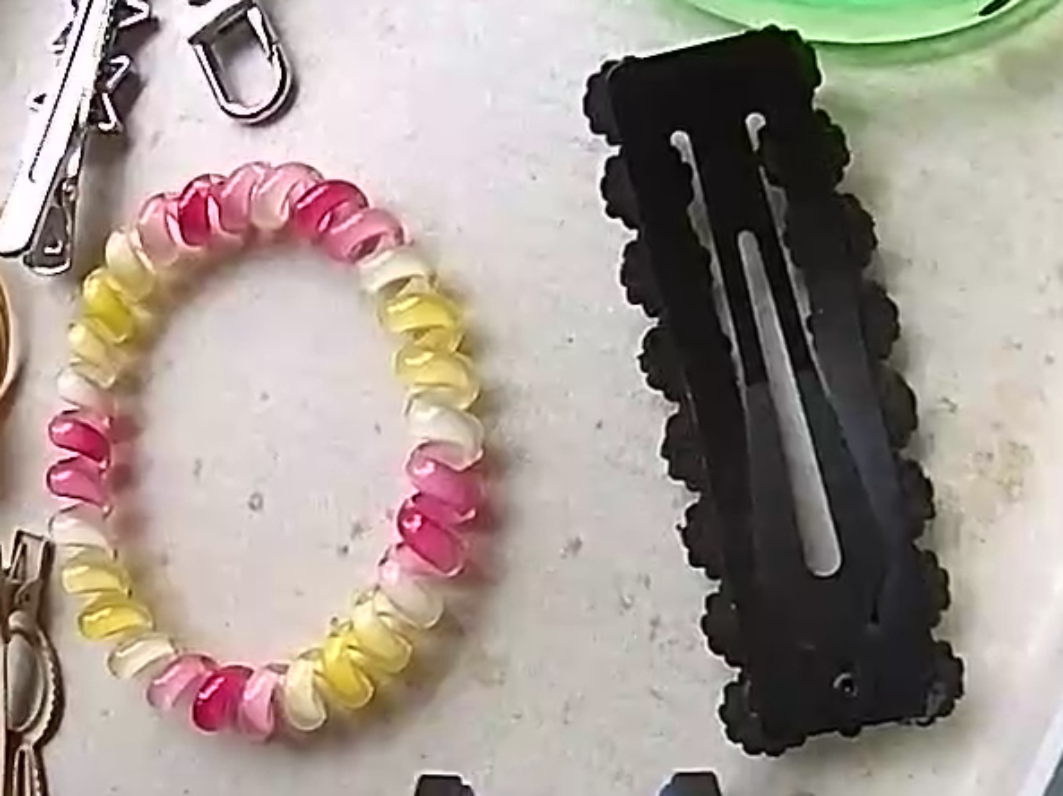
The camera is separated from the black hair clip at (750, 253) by 0.121 m.
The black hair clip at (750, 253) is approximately 0.026 m in width.
